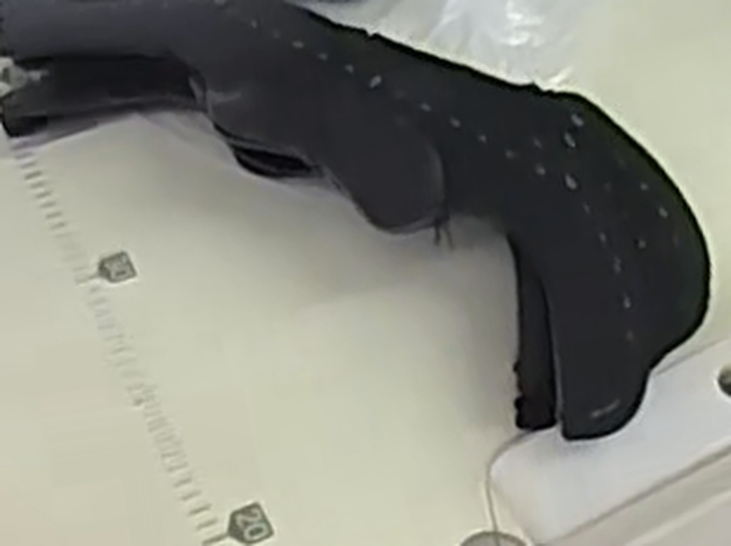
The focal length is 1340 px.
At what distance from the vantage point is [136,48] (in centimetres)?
43.4

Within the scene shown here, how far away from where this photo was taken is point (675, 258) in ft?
1.36

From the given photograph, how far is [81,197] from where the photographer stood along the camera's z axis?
0.43 metres

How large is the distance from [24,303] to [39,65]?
0.09 metres

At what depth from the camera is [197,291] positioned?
0.41 metres

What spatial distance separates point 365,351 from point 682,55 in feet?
0.55

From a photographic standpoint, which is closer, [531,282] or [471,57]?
[531,282]

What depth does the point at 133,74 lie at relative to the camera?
433 mm

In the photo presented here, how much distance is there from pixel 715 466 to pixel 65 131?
23.1 centimetres

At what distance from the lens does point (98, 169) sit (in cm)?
44.2

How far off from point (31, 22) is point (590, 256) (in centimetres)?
20.9

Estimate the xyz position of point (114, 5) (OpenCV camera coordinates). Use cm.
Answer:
(-8.8, -9.4, 46.2)

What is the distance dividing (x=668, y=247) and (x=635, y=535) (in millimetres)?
96

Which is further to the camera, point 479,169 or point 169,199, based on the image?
point 169,199

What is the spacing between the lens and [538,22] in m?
0.48

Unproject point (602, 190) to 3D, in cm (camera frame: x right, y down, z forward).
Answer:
(7.0, -2.5, 40.7)

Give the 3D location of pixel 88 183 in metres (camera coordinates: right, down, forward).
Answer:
(-0.092, -0.030, 0.438)

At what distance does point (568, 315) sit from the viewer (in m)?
0.39

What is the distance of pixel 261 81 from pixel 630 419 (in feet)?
0.48

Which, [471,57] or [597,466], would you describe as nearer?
[597,466]

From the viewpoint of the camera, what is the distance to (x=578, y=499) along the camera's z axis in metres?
0.37
